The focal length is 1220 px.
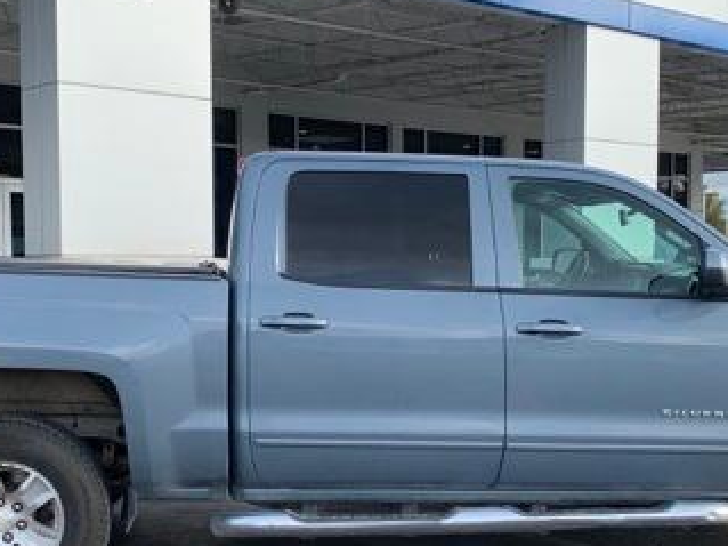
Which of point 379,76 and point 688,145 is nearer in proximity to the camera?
point 379,76

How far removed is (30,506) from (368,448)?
4.85 feet

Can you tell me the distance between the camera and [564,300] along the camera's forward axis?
544 centimetres

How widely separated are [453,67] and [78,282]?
18289 mm

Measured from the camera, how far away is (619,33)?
54.1 feet

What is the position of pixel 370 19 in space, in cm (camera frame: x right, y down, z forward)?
(10, -372, 1822)

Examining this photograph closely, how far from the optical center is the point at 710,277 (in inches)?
211

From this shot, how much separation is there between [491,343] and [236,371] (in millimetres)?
1119

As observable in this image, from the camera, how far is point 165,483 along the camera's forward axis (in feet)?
17.4

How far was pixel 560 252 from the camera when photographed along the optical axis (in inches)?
224

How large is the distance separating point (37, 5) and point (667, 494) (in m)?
7.79

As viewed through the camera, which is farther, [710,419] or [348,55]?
[348,55]

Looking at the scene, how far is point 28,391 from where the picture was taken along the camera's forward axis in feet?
17.8

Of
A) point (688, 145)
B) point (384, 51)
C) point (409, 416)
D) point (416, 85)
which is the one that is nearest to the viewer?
point (409, 416)

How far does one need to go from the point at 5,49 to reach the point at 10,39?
303 mm

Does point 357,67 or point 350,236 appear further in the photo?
point 357,67

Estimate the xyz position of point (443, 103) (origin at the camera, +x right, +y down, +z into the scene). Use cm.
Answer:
(186, -392, 2871)

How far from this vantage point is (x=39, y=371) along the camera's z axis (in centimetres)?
530

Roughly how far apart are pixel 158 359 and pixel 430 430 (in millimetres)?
1213

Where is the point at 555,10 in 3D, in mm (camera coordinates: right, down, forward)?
(2413, -3294, 15573)

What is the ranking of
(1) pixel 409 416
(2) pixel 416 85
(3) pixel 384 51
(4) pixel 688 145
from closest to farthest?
(1) pixel 409 416, (3) pixel 384 51, (2) pixel 416 85, (4) pixel 688 145

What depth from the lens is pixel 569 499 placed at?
551 centimetres

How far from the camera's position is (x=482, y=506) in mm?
5485
